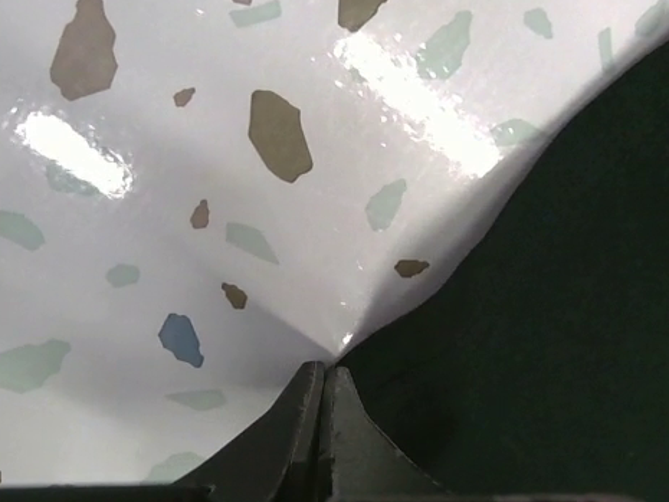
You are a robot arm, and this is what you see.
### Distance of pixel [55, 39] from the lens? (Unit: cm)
11.6

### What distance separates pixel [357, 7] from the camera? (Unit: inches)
4.8

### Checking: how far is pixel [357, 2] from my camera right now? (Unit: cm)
12.2

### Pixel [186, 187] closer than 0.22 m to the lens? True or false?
True.

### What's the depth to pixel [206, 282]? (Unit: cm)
13.7

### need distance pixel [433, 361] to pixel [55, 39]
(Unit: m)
0.117

